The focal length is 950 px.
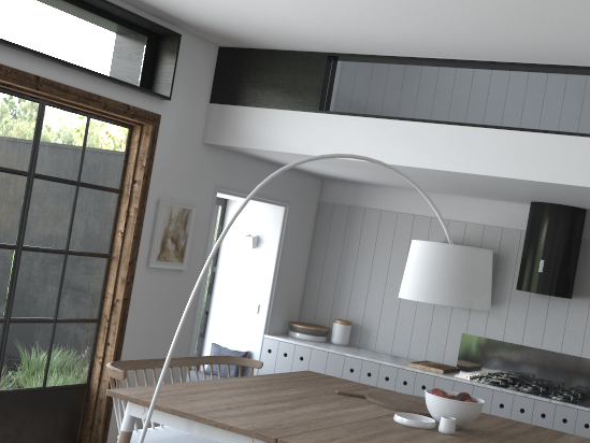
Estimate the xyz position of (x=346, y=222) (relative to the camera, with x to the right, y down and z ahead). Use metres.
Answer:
(0.45, 0.01, 8.28)

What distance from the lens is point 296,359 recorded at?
7.75m

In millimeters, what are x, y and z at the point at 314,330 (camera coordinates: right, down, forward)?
(163, 919, 7977)

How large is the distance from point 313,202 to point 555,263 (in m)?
2.27

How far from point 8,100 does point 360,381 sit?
11.7 feet

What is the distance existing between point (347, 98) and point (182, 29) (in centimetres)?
120

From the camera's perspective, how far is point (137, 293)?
20.8 ft

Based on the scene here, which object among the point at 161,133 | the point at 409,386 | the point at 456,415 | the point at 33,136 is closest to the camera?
the point at 456,415

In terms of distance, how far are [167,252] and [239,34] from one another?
61.1 inches

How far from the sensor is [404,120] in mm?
6044

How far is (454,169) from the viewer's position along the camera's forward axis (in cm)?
586

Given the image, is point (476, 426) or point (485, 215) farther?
point (485, 215)

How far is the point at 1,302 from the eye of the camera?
5.49m

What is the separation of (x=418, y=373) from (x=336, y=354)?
0.70 meters

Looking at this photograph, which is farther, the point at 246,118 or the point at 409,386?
the point at 409,386

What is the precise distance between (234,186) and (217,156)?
35 centimetres

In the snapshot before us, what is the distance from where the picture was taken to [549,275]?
7000mm

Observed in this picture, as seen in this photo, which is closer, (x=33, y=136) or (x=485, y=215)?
(x=33, y=136)

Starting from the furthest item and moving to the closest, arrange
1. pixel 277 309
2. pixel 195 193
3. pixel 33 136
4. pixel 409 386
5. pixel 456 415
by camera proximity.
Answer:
pixel 277 309, pixel 409 386, pixel 195 193, pixel 33 136, pixel 456 415

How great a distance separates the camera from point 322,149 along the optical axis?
6.30m

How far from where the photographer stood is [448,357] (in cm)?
773

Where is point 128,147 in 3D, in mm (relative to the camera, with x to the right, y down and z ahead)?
(-1107, -487, 6291)

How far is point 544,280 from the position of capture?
7008 mm
